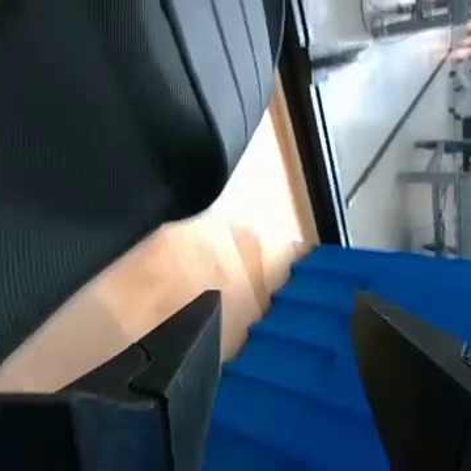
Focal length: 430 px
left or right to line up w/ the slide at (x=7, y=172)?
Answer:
Left
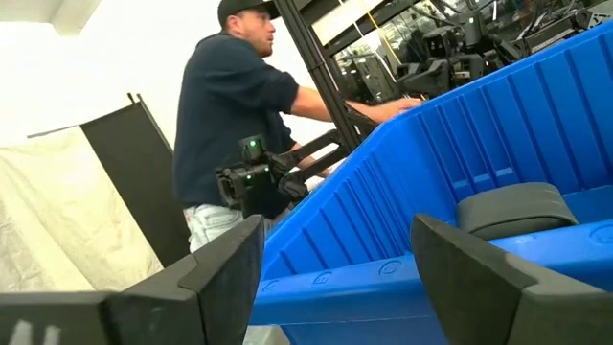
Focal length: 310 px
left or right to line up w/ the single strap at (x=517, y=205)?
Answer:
Right
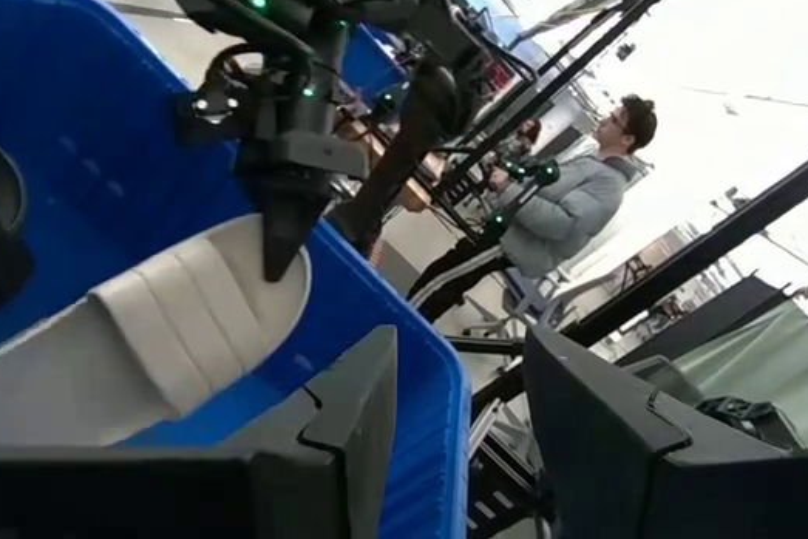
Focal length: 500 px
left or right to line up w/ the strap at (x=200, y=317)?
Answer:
Left
